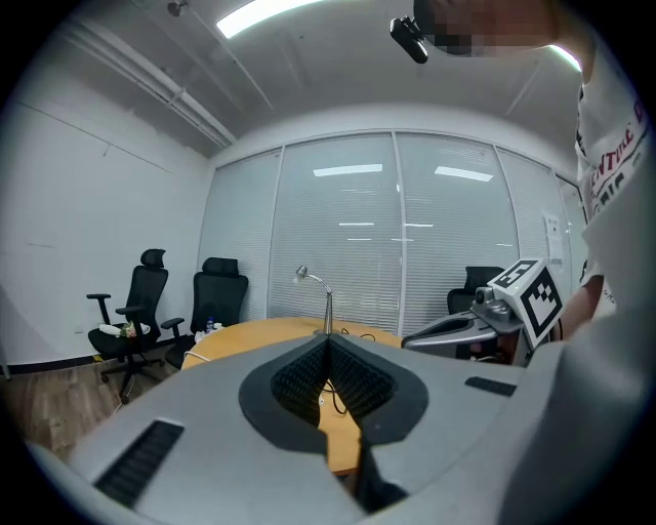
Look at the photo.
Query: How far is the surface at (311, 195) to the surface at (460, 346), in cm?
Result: 134.2
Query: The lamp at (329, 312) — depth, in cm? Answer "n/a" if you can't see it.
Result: 75.6
